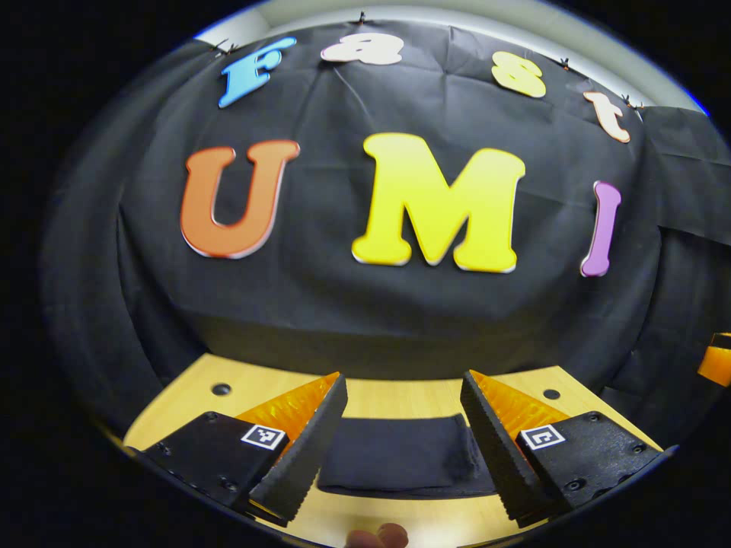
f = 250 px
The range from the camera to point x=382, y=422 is 17.3 in.
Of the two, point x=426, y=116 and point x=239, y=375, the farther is point x=239, y=375.
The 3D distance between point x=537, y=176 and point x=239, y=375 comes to 35.4 in.
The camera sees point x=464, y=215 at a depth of 16.5 in.
